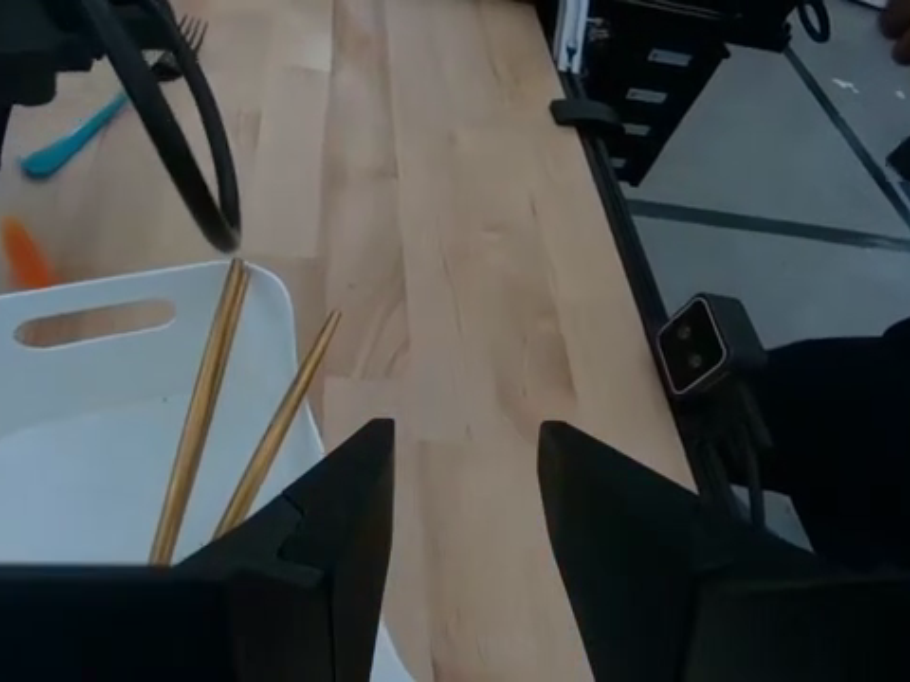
| the dark fork located at (42, 161) or the slim gold utensil located at (294, 394) closer to end-of-arm tool | slim gold utensil |
